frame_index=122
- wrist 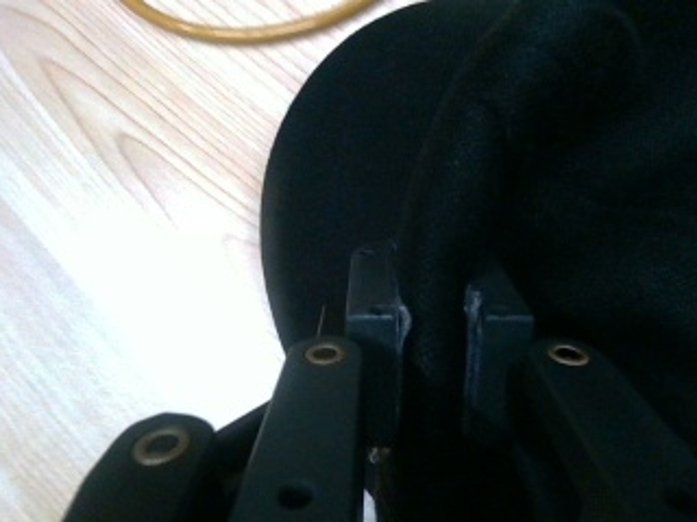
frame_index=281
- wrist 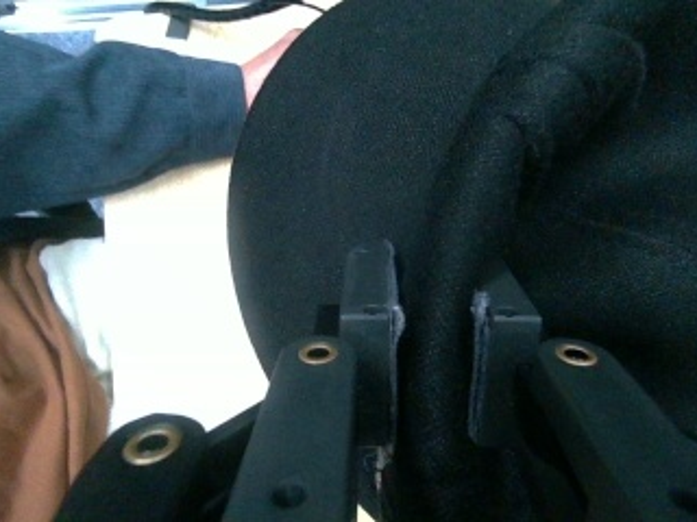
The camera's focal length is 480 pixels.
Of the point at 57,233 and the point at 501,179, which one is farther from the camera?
the point at 57,233
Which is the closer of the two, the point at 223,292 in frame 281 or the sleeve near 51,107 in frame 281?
the sleeve near 51,107 in frame 281
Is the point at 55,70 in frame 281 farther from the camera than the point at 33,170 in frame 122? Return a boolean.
true
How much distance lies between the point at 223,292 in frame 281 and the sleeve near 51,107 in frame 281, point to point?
about 182mm
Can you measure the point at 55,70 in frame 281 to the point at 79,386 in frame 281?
about 247mm
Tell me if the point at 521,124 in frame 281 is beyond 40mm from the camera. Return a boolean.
true
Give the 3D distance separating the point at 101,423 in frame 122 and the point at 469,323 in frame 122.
about 137mm
